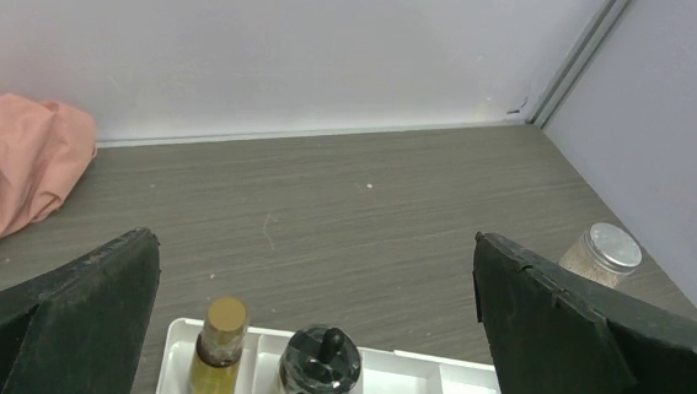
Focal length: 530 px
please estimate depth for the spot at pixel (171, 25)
About 59.3 centimetres from the camera.
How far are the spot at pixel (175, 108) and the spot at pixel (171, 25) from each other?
roughly 12.1 centimetres
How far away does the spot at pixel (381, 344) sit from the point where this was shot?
57.5 centimetres, roughly.
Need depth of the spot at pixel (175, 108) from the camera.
Looks like 67.9 centimetres.
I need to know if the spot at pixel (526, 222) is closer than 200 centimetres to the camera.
Yes
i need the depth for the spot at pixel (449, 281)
That's 66.0 centimetres.
